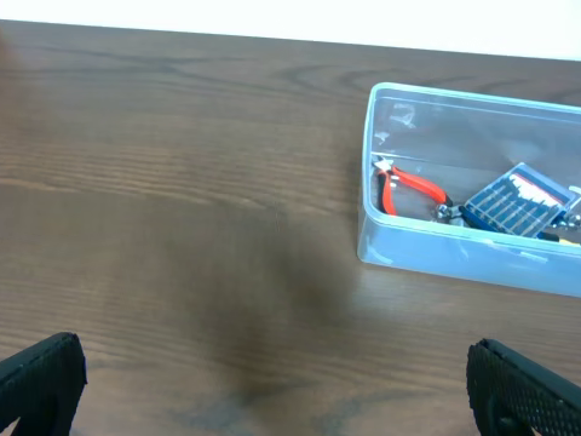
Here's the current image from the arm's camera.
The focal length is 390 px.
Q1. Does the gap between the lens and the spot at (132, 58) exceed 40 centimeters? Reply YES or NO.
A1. YES

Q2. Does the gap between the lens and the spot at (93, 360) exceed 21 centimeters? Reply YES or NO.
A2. YES

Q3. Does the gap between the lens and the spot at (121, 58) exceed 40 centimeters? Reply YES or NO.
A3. YES

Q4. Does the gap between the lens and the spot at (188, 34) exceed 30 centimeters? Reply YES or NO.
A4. YES

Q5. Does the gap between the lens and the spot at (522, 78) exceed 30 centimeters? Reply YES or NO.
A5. YES

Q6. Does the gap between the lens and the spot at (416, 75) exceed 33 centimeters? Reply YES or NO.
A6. YES

